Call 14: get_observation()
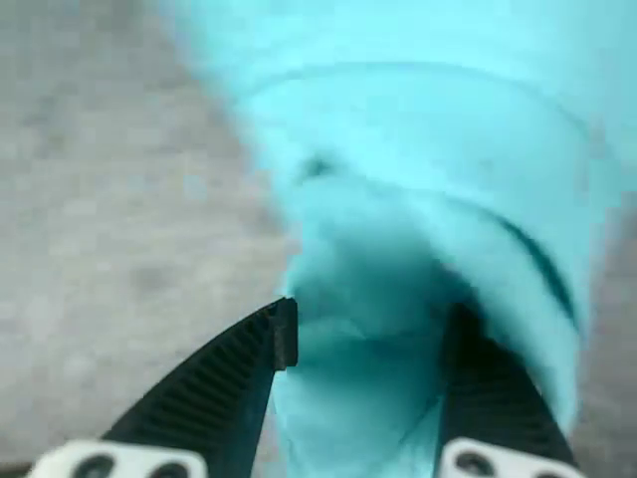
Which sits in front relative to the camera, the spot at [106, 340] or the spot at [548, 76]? the spot at [548, 76]
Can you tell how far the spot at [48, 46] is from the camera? 10.6cm
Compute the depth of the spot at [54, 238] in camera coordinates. 13.1cm
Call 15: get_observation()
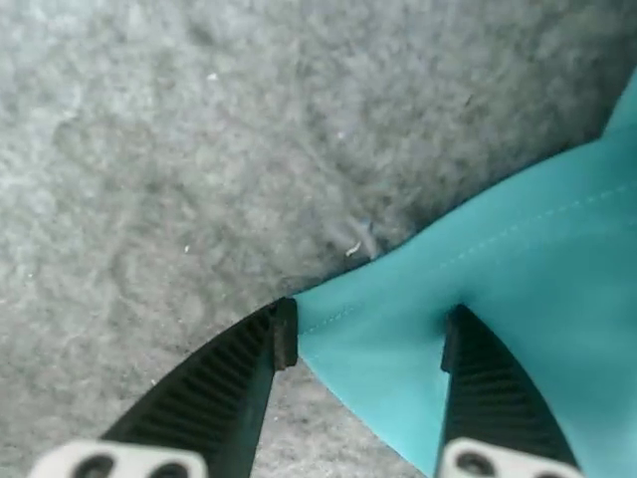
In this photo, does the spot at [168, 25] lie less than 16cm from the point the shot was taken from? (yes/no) yes
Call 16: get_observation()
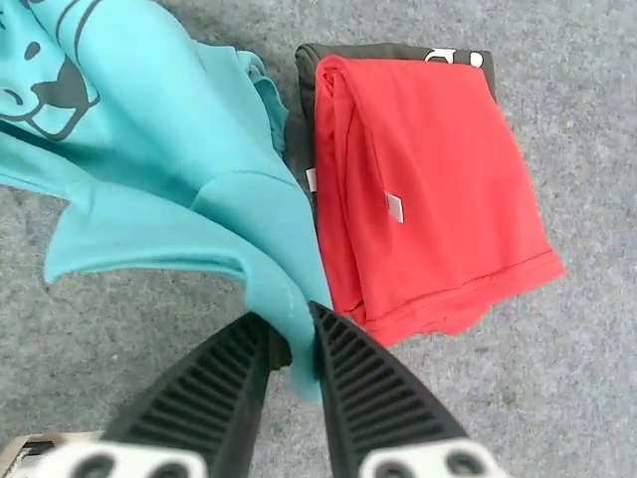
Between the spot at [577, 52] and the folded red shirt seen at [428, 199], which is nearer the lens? the folded red shirt seen at [428, 199]
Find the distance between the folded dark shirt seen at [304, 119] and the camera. 29.9cm
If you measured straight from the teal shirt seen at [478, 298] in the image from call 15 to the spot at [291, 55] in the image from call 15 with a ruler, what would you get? 6.9cm
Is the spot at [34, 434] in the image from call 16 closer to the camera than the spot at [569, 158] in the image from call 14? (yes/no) no
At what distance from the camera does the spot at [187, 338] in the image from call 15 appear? 12.7cm
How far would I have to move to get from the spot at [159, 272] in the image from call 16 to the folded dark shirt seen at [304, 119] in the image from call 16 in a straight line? 13.4cm
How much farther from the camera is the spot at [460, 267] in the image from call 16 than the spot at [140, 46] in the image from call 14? 18.1cm
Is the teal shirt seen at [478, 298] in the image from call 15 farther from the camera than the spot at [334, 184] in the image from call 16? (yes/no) no
